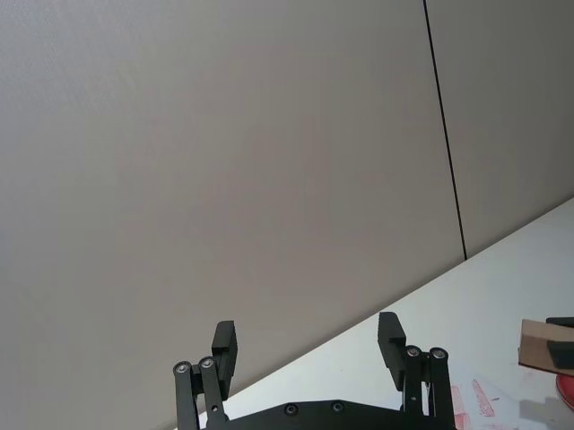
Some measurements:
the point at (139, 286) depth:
0.357 meters.
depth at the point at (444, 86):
0.502 meters.
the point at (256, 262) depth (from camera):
0.412 meters.
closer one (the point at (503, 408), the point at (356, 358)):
The point at (503, 408).
